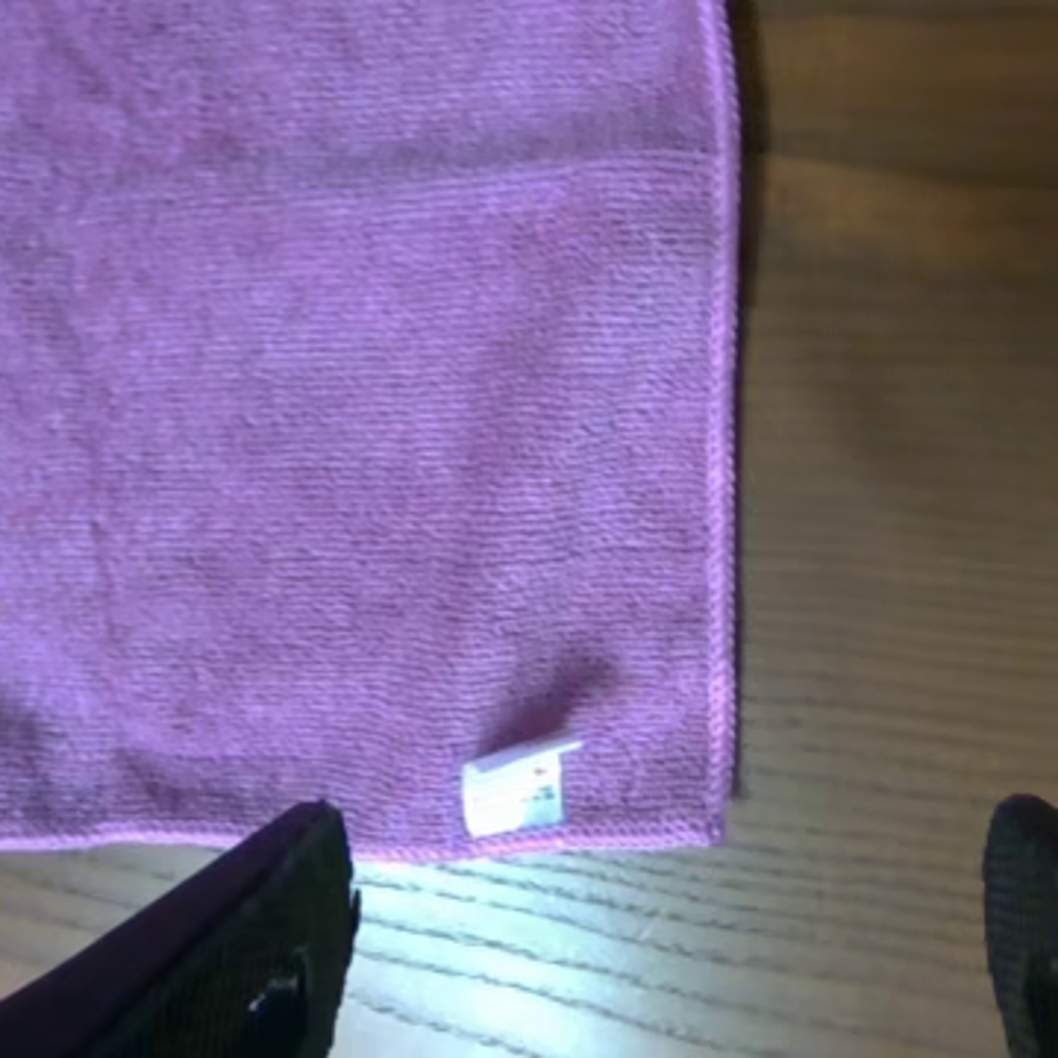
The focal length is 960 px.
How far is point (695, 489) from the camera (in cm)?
18.9
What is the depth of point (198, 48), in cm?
19.3
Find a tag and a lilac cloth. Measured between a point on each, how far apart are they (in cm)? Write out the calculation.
Tag: at (509, 780), depth ≈ 19.8 cm
Lilac cloth: at (230, 283), depth ≈ 19.7 cm
Offset across the image ≈ 11.8 cm
Depth offset = 19.8 - 19.7 = 0.1 cm
Total distance = sqrt(offset across the image^2 + depth offset^2) = sqrt(11.8^2 + 0.1^2) = 11.8 cm
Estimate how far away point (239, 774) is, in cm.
20.2
